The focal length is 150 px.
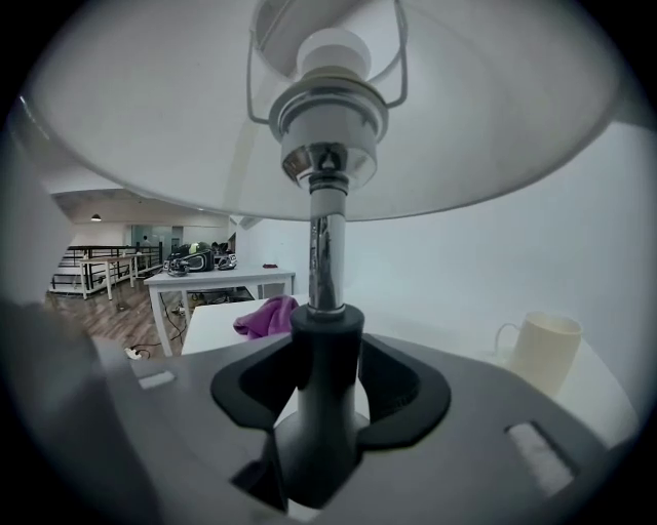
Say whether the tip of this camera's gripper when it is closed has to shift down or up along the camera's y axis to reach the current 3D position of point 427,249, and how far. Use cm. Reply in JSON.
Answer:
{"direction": "up", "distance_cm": 8.0}

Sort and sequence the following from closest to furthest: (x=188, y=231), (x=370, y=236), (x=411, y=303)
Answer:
(x=411, y=303)
(x=370, y=236)
(x=188, y=231)

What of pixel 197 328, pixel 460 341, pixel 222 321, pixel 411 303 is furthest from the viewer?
pixel 411 303

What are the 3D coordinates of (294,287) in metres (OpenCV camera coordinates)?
(-0.284, 0.222, 1.151)

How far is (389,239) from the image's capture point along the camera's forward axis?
0.530m

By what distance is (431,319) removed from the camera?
1.085 feet

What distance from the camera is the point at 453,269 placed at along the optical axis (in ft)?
1.213

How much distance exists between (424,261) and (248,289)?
9.057 ft

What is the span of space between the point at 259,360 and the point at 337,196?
0.088 meters

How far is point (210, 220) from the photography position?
4038mm

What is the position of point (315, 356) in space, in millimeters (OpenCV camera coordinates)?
(-8, 50, 71)

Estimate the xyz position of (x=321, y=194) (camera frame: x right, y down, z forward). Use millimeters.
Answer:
(-5, -31, 73)

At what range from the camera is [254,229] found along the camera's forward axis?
2.163m

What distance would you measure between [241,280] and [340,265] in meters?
1.050

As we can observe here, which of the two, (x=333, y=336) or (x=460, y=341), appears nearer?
(x=333, y=336)

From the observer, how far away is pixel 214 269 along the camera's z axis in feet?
3.635

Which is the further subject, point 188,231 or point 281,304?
point 188,231

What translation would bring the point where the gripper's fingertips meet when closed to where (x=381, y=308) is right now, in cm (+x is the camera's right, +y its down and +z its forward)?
(15.1, 9.1, 32.1)

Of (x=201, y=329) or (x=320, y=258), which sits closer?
(x=320, y=258)

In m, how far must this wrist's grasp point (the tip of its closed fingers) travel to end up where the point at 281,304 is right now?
0.167

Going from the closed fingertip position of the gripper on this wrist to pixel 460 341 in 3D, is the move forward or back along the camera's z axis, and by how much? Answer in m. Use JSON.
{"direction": "forward", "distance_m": 0.114}

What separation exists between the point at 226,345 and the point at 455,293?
550 millimetres

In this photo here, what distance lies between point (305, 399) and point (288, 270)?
1.177 m

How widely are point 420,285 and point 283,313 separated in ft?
1.356

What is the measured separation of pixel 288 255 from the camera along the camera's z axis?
120.4 cm

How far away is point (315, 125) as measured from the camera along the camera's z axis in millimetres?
60

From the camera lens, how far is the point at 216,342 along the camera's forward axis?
21.7 cm
